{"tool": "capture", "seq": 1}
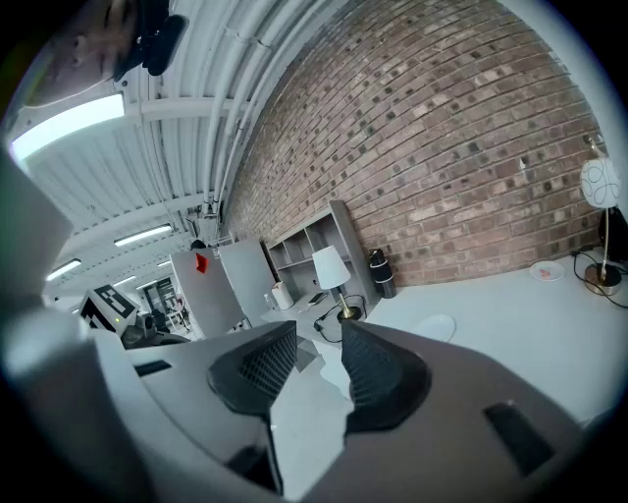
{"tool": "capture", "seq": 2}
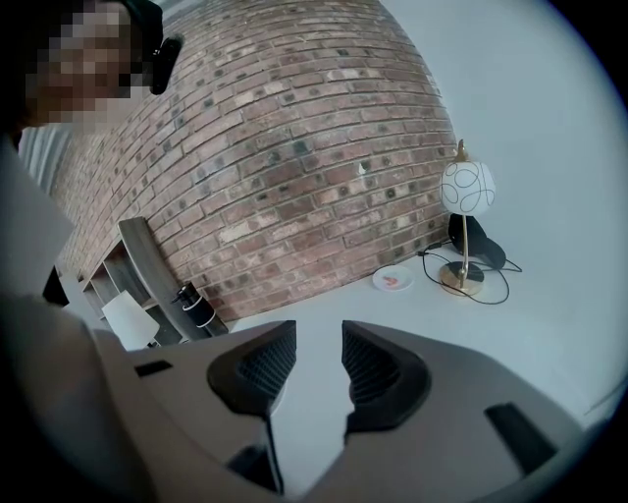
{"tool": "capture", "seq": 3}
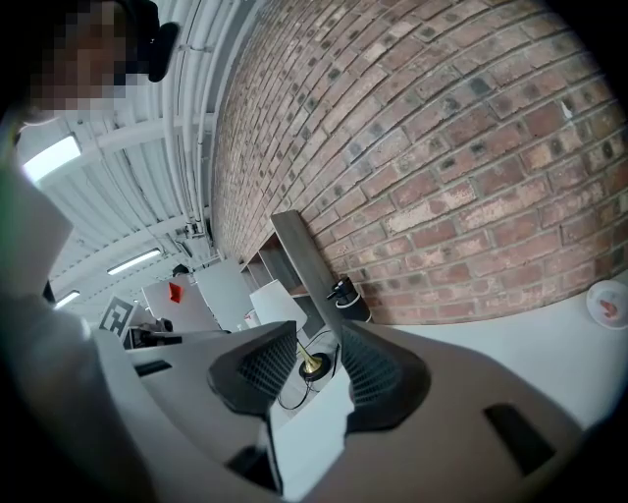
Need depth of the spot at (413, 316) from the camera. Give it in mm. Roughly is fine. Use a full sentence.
In camera coordinates, the spot at (413, 316) has a depth of 416 millimetres.
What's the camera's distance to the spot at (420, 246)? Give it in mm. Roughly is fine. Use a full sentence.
By my estimate, the spot at (420, 246) is 339 millimetres from the camera.
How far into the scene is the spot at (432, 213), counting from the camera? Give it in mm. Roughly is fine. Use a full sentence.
From where the picture was taken, the spot at (432, 213) is about 293 millimetres away.
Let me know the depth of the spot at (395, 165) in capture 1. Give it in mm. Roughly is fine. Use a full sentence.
The spot at (395, 165) in capture 1 has a depth from the camera of 582 millimetres.
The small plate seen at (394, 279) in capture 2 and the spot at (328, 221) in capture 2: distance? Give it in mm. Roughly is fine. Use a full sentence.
The Euclidean distance from the small plate seen at (394, 279) in capture 2 to the spot at (328, 221) in capture 2 measures 320 millimetres.
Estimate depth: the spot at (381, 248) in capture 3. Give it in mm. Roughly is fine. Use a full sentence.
The spot at (381, 248) in capture 3 appears at a camera distance of 422 millimetres.
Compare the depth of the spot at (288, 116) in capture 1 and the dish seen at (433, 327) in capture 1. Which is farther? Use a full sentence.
Of the spot at (288, 116) in capture 1 and the dish seen at (433, 327) in capture 1, the one with the larger depth is the spot at (288, 116) in capture 1.
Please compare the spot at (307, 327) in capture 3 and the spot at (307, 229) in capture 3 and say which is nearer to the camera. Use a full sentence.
From the camera's viewpoint, the closer of the spot at (307, 327) in capture 3 and the spot at (307, 229) in capture 3 is the spot at (307, 229) in capture 3.
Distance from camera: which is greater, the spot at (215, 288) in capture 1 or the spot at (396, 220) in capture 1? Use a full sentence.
Between the spot at (215, 288) in capture 1 and the spot at (396, 220) in capture 1, the one lying at greater depth is the spot at (215, 288) in capture 1.
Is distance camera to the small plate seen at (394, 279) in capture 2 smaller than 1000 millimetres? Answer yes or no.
Yes.
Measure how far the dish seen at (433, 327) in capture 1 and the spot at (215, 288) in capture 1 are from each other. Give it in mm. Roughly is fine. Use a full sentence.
The direct distance between the dish seen at (433, 327) in capture 1 and the spot at (215, 288) in capture 1 works out to 1614 millimetres.
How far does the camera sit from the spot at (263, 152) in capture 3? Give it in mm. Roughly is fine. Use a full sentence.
The spot at (263, 152) in capture 3 appears at a camera distance of 634 millimetres.
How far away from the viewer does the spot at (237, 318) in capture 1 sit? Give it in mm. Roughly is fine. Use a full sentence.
The camera sees the spot at (237, 318) in capture 1 at a depth of 1347 millimetres.
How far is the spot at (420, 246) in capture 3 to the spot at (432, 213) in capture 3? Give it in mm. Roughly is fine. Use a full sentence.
Between the spot at (420, 246) in capture 3 and the spot at (432, 213) in capture 3, the distance is 88 millimetres.
